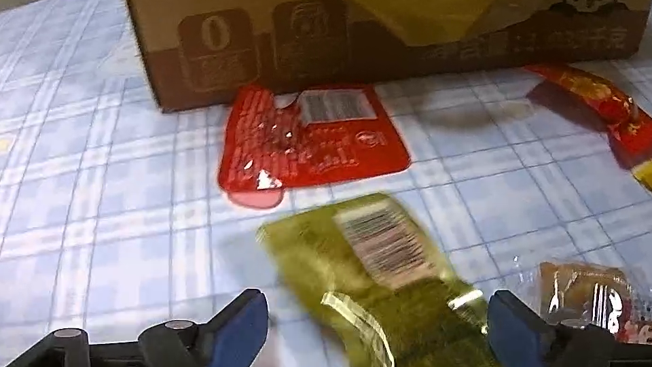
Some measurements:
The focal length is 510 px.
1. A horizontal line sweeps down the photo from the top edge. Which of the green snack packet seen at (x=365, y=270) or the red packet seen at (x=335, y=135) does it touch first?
The red packet.
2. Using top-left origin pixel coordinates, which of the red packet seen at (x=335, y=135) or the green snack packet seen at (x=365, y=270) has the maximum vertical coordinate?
The green snack packet.
